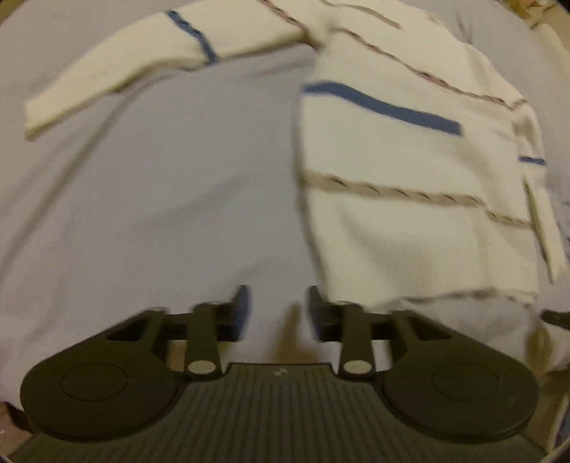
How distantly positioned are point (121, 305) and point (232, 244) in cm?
12.4

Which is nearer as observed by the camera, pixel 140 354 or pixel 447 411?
pixel 447 411

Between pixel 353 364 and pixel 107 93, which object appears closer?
pixel 353 364

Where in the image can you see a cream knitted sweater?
(409, 171)

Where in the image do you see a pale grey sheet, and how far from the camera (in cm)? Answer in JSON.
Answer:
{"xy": [160, 213], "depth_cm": 23.8}

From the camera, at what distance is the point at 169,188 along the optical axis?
246mm

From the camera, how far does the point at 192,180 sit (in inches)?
9.97

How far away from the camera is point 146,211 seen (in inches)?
9.30

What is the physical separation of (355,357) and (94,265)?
25.1 cm

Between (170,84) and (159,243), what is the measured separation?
0.648ft

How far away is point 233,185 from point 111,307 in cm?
17.2

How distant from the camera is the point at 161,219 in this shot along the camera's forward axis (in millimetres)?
237

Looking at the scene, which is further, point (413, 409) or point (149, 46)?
point (149, 46)

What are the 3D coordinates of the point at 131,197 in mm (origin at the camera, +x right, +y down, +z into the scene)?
(-153, -30, 236)

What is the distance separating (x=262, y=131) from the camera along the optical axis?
278 mm

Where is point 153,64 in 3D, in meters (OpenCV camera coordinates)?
(-0.173, -0.217, 0.271)

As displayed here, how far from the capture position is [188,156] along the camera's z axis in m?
0.26

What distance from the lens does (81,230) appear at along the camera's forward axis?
215 millimetres

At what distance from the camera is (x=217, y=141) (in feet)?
0.88
